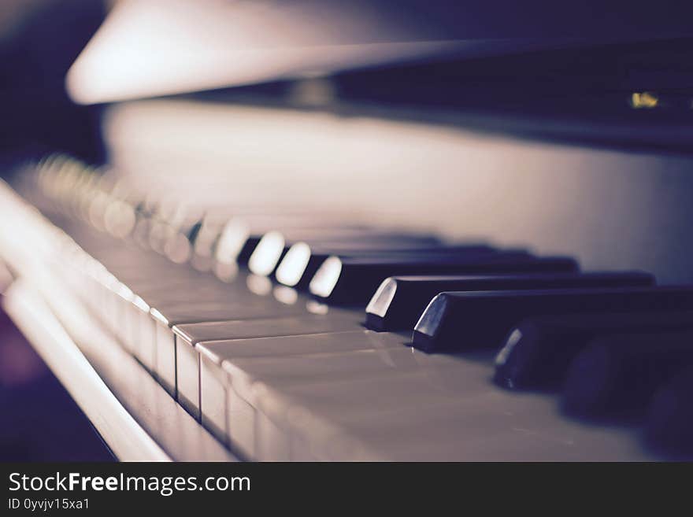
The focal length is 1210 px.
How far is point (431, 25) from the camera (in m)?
0.304
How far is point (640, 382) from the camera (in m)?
0.246
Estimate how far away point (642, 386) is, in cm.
24.6
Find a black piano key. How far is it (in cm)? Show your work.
Position in the image: (420, 290)
Opposite edges: (368, 304), (649, 274)
Span in the image = sqrt((649 - 368)^2 + (304 - 274)^2) = 283 px
Physical span: about 7.5 cm
Depth = focal length * physical span / span in the image = 1210 * 7.5 / 283 = 32.1 cm
